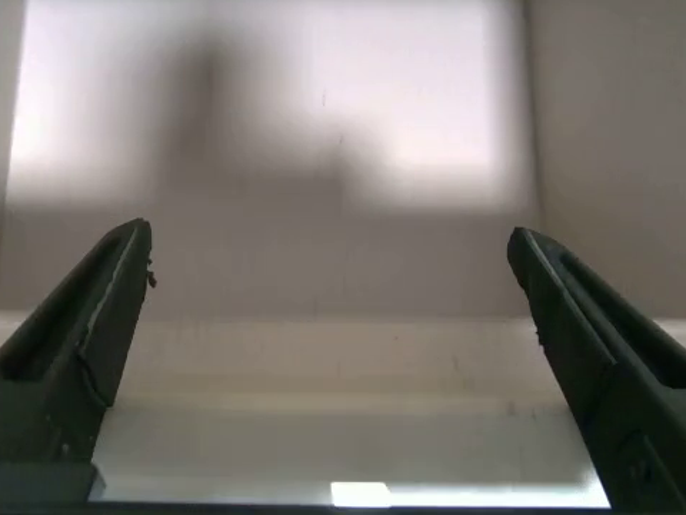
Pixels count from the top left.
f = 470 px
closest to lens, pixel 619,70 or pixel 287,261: pixel 619,70
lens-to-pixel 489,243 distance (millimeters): 270
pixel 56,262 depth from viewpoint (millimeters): 249
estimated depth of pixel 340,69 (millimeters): 274
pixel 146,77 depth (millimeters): 264
